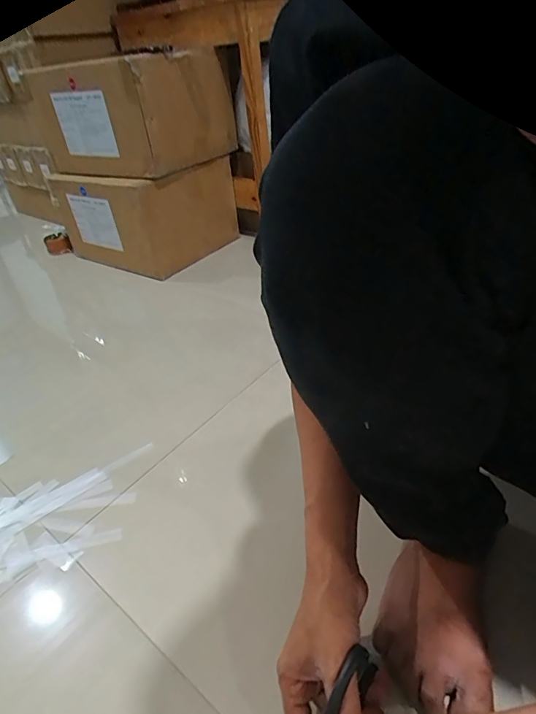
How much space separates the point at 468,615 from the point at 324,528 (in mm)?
159

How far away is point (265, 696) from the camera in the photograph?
0.409m

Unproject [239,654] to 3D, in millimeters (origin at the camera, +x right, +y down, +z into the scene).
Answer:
(-29, 309, 444)

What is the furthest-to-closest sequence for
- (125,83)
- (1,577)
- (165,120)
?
(165,120), (125,83), (1,577)

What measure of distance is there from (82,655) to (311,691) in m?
0.255

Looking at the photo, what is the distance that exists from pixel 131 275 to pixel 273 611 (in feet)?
3.142

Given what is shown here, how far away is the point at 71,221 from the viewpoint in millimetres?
1312

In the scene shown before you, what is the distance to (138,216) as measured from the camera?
1092mm

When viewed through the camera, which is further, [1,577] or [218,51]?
[218,51]

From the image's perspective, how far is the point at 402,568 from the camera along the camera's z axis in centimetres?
45.9

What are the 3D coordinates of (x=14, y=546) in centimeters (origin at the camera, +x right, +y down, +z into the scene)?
(-33.2, 24.9, 56.1)

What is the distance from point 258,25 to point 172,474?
1.021 m

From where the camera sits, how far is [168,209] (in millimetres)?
1110

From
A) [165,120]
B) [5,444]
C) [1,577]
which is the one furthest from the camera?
[165,120]

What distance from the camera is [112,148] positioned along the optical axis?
1167mm

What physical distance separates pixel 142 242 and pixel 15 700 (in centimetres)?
95.6

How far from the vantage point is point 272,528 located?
0.550 m

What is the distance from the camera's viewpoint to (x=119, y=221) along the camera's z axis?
1.142 meters

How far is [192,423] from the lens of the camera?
2.368 ft

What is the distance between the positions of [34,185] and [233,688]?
178.1cm

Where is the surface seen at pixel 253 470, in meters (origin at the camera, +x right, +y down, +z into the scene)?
(-0.022, 0.165, 0.622)

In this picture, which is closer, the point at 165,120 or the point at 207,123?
the point at 165,120

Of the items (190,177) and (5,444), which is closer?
(5,444)
